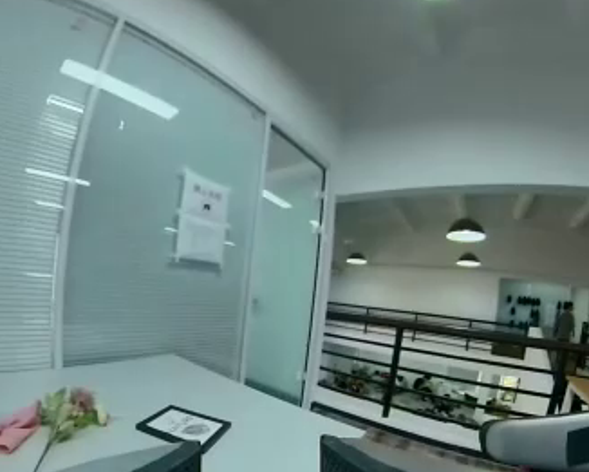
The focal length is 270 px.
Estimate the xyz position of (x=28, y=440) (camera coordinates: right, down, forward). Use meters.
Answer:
(-0.563, 0.402, 0.302)

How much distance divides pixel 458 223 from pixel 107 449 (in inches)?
162.29

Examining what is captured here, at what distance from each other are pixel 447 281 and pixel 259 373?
4895 millimetres

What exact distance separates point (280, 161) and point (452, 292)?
482.8 centimetres

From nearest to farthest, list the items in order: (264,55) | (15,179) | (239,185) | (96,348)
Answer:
(15,179) → (96,348) → (239,185) → (264,55)

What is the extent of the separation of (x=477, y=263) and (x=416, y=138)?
3.815m

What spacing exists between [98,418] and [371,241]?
5544 mm

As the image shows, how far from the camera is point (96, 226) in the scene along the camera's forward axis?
965mm

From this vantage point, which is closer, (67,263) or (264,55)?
(67,263)

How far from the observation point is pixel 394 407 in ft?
7.269

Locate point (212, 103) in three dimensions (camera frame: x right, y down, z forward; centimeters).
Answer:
(-45.1, -78.8, 154.5)

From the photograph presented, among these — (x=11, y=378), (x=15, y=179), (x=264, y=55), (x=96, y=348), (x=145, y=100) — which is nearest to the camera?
(x=11, y=378)

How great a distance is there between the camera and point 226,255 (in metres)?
1.566

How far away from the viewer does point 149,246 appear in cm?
116.0

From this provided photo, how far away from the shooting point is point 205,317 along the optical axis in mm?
1395

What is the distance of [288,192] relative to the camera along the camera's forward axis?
2193 mm

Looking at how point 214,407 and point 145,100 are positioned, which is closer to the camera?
point 214,407

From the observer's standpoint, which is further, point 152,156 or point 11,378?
point 152,156

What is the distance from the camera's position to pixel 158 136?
1243mm

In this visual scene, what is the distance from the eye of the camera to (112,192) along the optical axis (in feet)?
3.401

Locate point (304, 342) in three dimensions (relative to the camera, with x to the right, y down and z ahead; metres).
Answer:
(0.106, 0.930, 2.286)

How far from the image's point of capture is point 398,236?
5.427 meters

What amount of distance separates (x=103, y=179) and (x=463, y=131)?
2.634 meters
